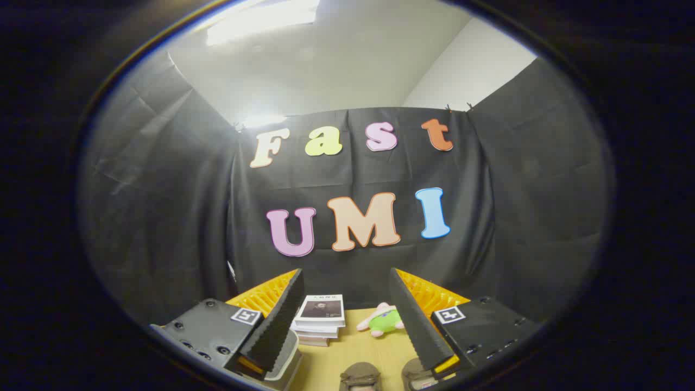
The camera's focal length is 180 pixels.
The 3D distance between the plush toy at column 382, row 321 and the point at column 351, row 283 comes to 43 cm.
From the look of it, the point at column 408, row 271 is 85 cm from the camera.
Of the point at column 260, row 189 and the point at column 351, row 283, the more distant from the viewpoint is the point at column 260, row 189.
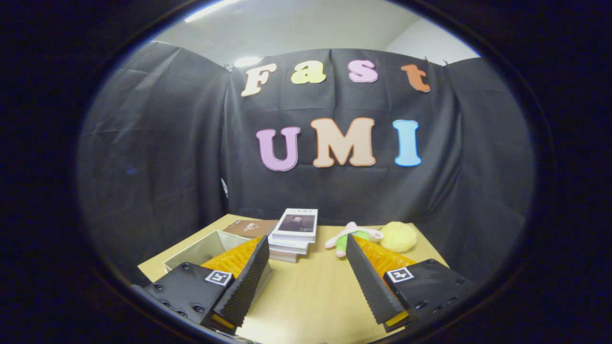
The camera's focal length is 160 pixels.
The 3D distance between the open-topped pale box at column 203, row 248 and the point at column 337, row 269 comes to 46 cm.
From the look of it, the point at column 337, row 269 is 46 cm from the camera.
Of the soft toy at column 342, row 244 and the point at column 244, row 157, the more distant from the viewpoint is the point at column 244, row 157.
